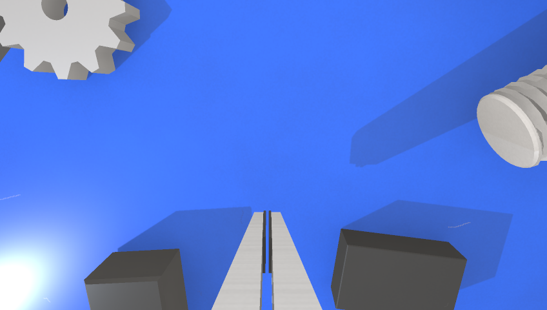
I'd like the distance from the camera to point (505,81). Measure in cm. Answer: 11.7 centimetres
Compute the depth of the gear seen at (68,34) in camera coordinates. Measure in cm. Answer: 10.8 centimetres
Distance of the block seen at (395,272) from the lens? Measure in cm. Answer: 11.8 centimetres
